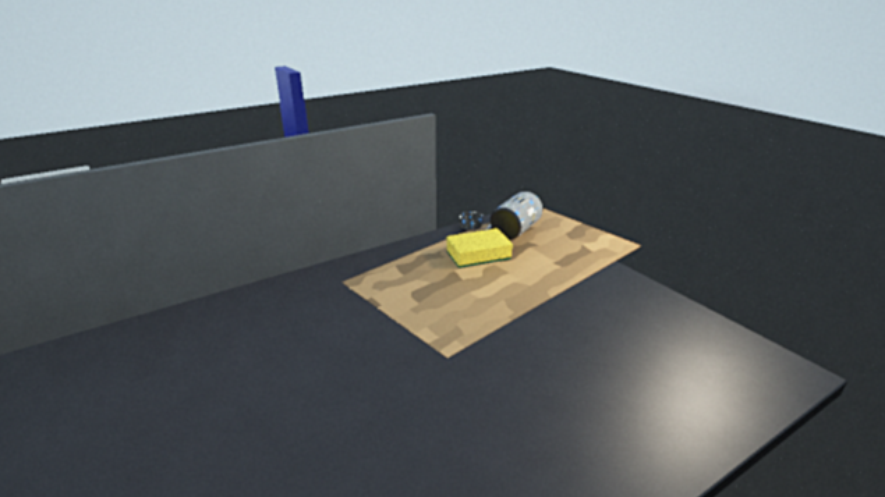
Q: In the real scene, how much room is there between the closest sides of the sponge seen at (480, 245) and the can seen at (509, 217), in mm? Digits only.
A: 22
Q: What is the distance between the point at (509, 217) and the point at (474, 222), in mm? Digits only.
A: 94
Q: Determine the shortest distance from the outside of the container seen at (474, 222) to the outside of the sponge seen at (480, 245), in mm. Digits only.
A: 74
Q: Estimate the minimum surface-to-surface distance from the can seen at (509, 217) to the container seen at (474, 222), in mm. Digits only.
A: 34
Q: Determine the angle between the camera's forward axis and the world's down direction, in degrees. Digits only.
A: 62
